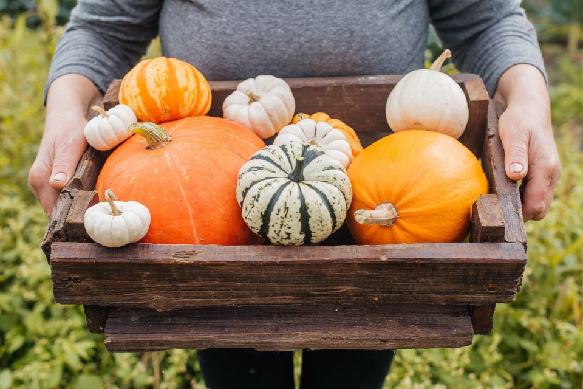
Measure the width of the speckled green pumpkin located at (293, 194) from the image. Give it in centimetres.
11.7 cm
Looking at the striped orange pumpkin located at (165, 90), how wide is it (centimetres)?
10.6 cm
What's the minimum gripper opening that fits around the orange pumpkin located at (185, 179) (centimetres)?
18.8 cm
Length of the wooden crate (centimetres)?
48.9 cm
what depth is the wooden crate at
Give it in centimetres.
82.0 cm
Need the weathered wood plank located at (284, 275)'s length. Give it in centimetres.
47.1 cm
